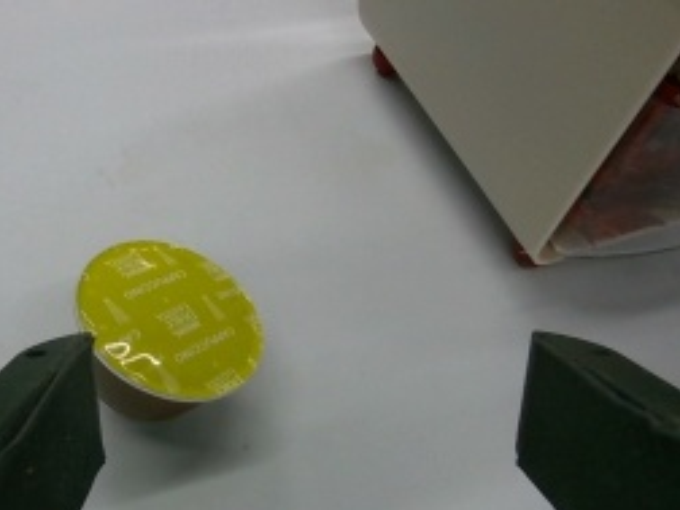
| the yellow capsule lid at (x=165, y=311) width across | 5.1 cm |
